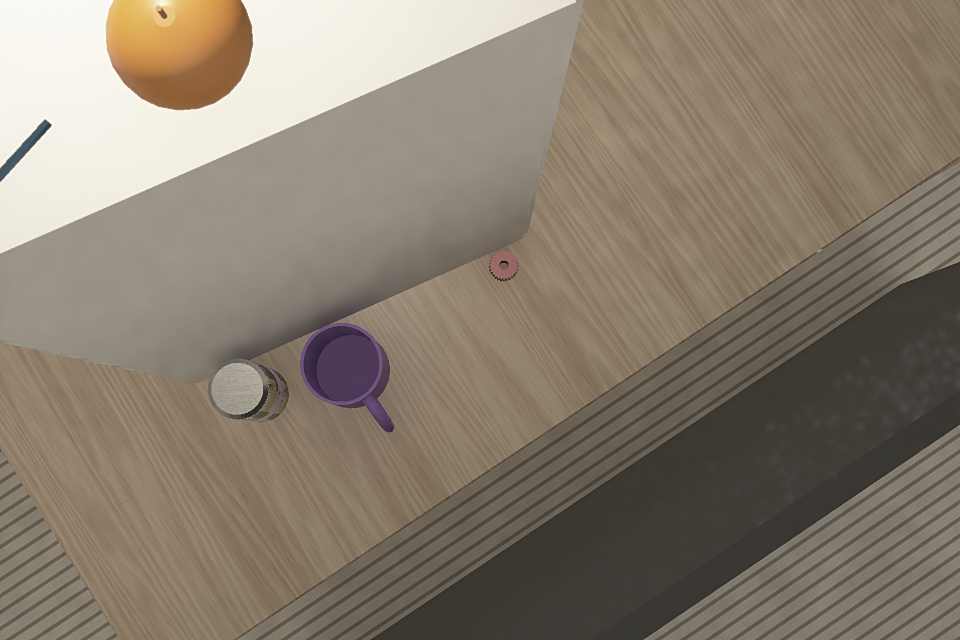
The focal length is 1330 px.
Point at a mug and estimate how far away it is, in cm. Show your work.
Pixel: (347, 369)
Edge pixels: (340, 405), (373, 337)
Apparent span = √((373 − 340)² + (405 − 337)²) = 76 px
Real span ≈ 7.3 cm
Distance = focal length × real span ÷ apparent span = 1330 × 7.3 ÷ 76 = 127.8 cm
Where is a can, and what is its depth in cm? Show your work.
Pixel: (247, 391)
Edge pixels: (245, 420), (251, 361)
Apparent span = √((251 − 245)² + (420 − 361)²) = 59 px
Real span ≈ 5.1 cm
Distance = focal length × real span ÷ apparent span = 1330 × 5.1 ÷ 59 = 115.0 cm
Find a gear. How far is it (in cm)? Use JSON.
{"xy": [508, 261], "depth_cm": 127.9}
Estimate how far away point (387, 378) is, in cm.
126.6
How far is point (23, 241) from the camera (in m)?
0.594
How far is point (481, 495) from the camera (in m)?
2.050
